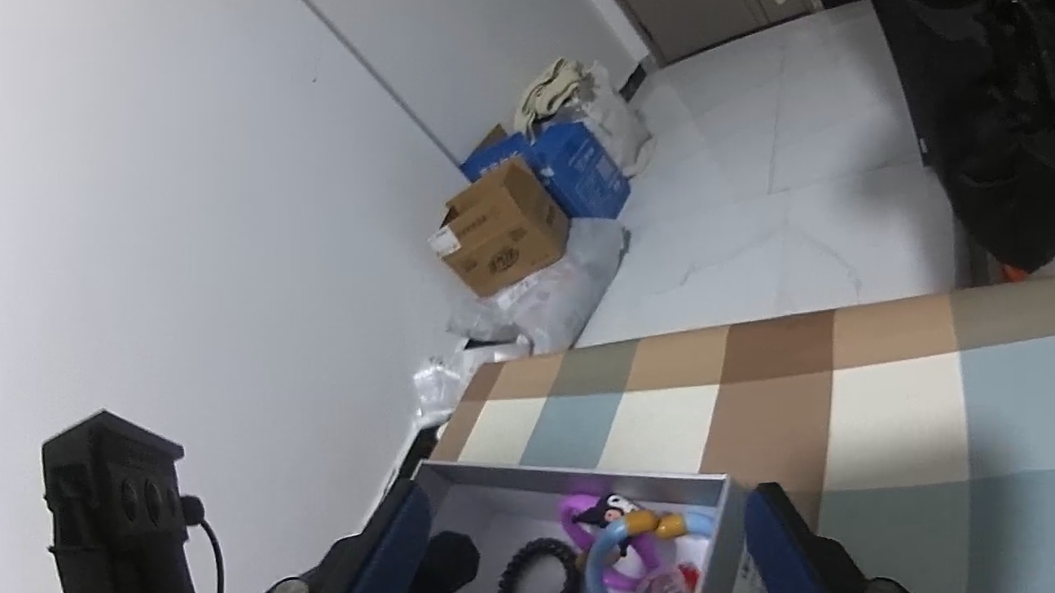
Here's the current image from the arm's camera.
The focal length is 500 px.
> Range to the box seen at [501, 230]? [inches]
44
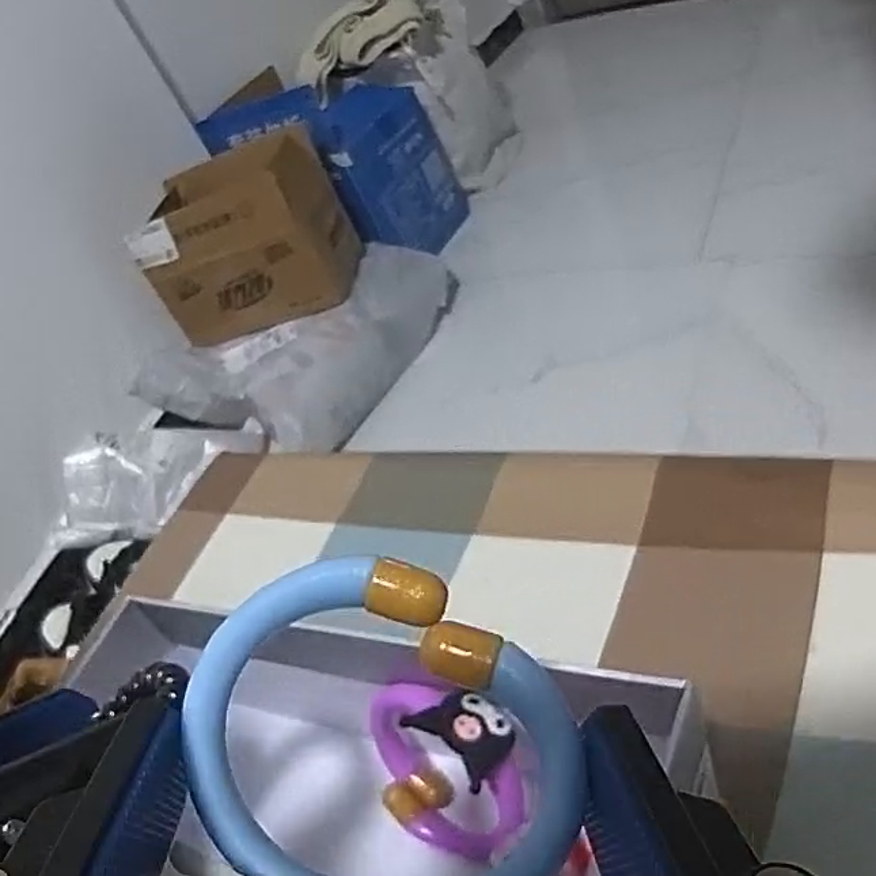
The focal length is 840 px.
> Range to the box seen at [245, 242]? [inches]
43
